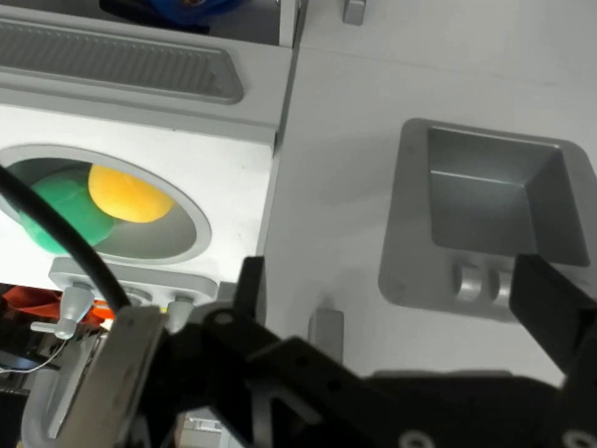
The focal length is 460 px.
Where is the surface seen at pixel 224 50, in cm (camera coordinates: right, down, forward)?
(-4.7, -11.1, 29.4)

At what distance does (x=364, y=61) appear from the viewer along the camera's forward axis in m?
0.31

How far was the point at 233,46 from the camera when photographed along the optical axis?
30.0cm

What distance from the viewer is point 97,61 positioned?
0.27 meters

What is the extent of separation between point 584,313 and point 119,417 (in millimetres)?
117

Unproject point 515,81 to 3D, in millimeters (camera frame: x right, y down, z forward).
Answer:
(151, -99, 313)

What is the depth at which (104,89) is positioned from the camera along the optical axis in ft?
0.86

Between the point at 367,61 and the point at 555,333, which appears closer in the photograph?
the point at 555,333

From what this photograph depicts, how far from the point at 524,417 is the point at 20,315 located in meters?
1.81

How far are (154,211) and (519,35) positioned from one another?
1.017ft

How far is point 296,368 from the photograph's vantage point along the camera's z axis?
0.290ft

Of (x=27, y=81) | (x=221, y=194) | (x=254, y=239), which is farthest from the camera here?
(x=254, y=239)

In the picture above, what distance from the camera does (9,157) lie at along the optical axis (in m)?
0.29

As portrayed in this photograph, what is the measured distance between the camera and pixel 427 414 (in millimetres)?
75

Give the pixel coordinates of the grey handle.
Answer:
(328,330)

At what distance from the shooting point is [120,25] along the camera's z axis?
11.59 inches

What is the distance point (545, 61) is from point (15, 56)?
350mm

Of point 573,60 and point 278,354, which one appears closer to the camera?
point 278,354
